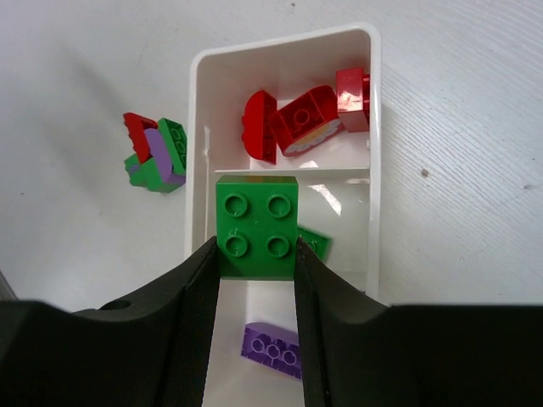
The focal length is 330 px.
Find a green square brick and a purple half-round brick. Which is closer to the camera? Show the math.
Green square brick: at (257, 207), depth ≈ 12.6 cm
Purple half-round brick: at (157, 146), depth ≈ 34.9 cm
Comparison: 12.6 < 34.9
Closer to the camera: green square brick
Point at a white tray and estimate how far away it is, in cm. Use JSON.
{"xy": [340, 184], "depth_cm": 30.0}
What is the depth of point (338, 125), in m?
0.280
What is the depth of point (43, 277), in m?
0.462
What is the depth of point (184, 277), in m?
0.098
